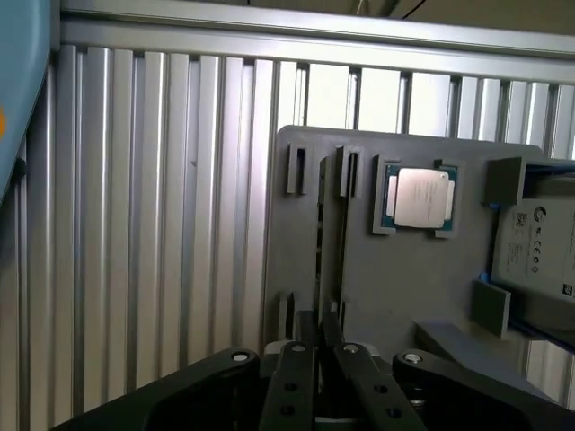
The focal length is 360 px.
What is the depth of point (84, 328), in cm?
26.7
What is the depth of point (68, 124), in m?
0.26
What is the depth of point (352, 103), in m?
0.27
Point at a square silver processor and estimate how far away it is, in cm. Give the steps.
Position in the image: (422, 204)
Edge pixels: (420, 227), (426, 169)
Size in pixels = √((426 - 420)² + (227 - 169)²) = 58 px
Actual size ≈ 4.2 cm
Depth = focal length · actual size / size in pixels = 360 · 4.2 / 58 = 26.1 cm
